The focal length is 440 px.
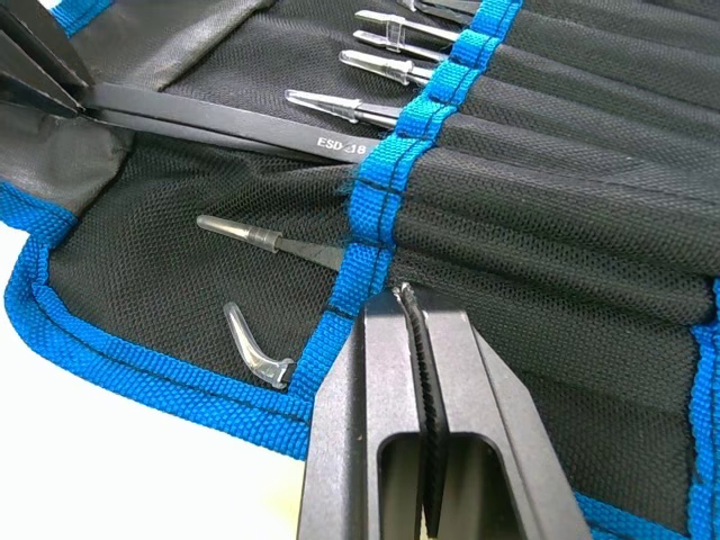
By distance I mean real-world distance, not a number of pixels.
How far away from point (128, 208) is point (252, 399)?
0.209ft

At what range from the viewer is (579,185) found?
0.317 ft

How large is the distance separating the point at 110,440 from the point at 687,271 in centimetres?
13.5

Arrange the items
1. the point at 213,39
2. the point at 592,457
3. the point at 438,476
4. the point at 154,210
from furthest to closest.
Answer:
the point at 213,39 > the point at 154,210 > the point at 592,457 > the point at 438,476

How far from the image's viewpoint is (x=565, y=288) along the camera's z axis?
0.322 feet

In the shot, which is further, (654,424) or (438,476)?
(654,424)

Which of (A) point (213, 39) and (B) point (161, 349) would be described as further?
(A) point (213, 39)

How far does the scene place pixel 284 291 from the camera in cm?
11.3

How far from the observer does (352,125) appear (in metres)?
0.130

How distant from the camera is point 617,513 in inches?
3.27

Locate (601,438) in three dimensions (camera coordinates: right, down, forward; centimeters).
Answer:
(5.0, 3.6, 9.1)

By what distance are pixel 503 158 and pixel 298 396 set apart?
75mm

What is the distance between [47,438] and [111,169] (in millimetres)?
73

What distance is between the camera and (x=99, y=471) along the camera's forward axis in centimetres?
10.1

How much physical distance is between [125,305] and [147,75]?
0.083 m

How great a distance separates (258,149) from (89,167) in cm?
5.2

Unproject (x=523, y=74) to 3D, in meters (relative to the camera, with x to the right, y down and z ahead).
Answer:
(0.051, -0.060, 0.136)

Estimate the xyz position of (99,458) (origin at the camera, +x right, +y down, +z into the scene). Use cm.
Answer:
(-6.1, 4.5, 10.2)

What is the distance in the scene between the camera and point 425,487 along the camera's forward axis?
0.207 ft

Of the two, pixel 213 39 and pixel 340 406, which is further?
pixel 213 39

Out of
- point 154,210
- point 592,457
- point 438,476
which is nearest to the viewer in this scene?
point 438,476

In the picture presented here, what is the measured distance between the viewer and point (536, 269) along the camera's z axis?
0.323ft

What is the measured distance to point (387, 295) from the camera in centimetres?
8.2
